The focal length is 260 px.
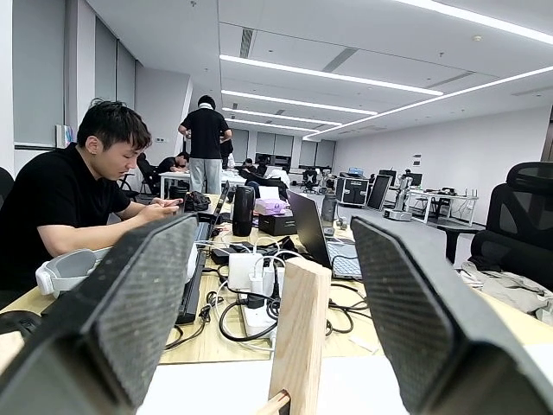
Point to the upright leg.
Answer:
(297, 334)

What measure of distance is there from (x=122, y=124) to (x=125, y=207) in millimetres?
399

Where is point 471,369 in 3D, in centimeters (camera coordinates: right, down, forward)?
(3.5, 2.8, 4.7)

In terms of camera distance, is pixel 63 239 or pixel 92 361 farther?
pixel 63 239

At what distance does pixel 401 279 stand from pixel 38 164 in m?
1.098

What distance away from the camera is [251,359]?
17.54 inches

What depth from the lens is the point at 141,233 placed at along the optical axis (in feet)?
0.230

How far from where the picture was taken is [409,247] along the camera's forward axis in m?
0.065

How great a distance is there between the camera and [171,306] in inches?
3.12

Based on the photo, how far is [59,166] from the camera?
84.7 centimetres

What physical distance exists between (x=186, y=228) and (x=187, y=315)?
1.643 ft

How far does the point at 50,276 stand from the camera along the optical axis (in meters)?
0.515

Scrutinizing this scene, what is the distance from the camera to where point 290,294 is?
0.215 metres

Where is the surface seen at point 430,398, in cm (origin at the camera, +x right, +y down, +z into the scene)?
(3.3, 3.9, 5.6)

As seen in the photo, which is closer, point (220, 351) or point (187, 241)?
point (187, 241)

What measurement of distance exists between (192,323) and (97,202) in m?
0.697

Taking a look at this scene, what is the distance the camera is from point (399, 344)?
66 millimetres

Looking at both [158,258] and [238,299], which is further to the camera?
[238,299]
